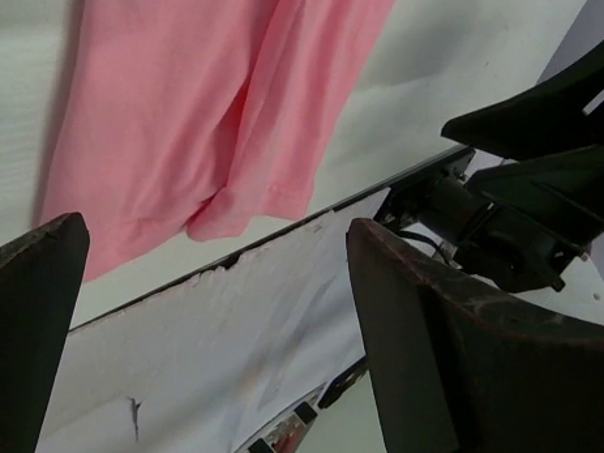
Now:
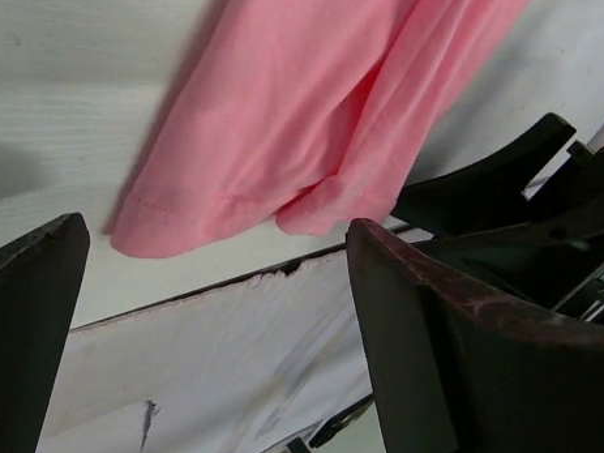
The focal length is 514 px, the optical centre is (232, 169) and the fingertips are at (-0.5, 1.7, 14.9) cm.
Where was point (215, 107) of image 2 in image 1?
[94, 152]
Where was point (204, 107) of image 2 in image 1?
[82, 154]
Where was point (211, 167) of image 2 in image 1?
[107, 201]
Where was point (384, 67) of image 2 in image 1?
[250, 86]
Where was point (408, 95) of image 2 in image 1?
[274, 110]
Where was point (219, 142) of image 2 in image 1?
[108, 179]
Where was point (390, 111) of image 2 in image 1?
[261, 126]
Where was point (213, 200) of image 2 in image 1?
[117, 226]
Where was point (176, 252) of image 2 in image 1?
[98, 274]
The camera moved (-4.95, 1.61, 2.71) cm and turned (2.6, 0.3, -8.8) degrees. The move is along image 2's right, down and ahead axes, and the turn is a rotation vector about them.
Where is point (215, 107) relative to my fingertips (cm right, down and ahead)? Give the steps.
Same point in image 1: (94, 152)
Lens distortion: small
With the camera's turn undone = (94, 152) rotated by (-2.6, -0.3, 8.8) degrees = (94, 154)
Parallax in x = 94 - 215 = -121 px
Pixels from centre = 94 - 232 = -138 px
Depth = (focal length · move right - pixels from centre · move ahead) / parallax = (514 · (-4.95) - (-138) · 2.71) / (-121) = (-2544.3 - (-373.98)) / (-121) = -2170.32 / (-121) = 17.9 cm
Right of the camera = (x - centre x) · depth / focal length = (215 - 232) · 17.9 / 514 = -0.6 cm
Down from the camera = (y - centre y) · depth / focal length = (107 - 169) · 17.9 / 514 = -2.2 cm
Offset = (right, down, depth) - fingertips = (-0.6, -2.2, 17.9) - (-0.5, 1.7, 14.9) = (-0.1, -3.9, 3.0) cm
Between the fingers? no
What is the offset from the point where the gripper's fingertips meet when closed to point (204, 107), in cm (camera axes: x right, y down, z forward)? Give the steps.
Same point in image 1: (82, 154)
Lens distortion: small
With the camera's turn undone = (82, 154) rotated by (-2.6, -0.3, 8.8) degrees = (82, 154)
Parallax in x = 82 - 204 = -122 px
Pixels from centre = 82 - 232 = -150 px
Depth = (focal length · move right - pixels from centre · move ahead) / parallax = (514 · (-4.95) - (-150) · 2.71) / (-122) = (-2544.3 - (-406.5)) / (-122) = -2137.8 / (-122) = 17.5 cm
Right of the camera = (x - centre x) · depth / focal length = (204 - 232) · 17.5 / 514 = -1.0 cm
Down from the camera = (y - centre y) · depth / focal length = (107 - 169) · 17.5 / 514 = -2.1 cm
Offset = (right, down, depth) - fingertips = (-1.0, -2.1, 17.5) - (-0.5, 1.7, 14.9) = (-0.5, -3.8, 2.6) cm
Between the fingers? no
